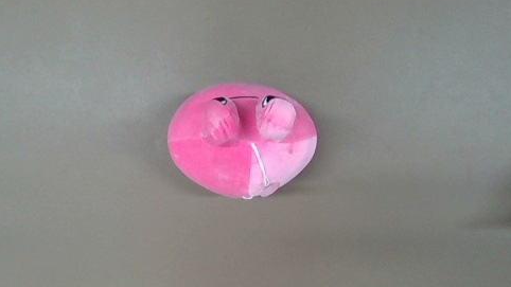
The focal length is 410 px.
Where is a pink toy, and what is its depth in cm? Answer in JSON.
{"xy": [243, 140], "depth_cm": 47.7}
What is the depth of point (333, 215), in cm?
62.3
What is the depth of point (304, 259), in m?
0.64
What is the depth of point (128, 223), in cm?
63.8
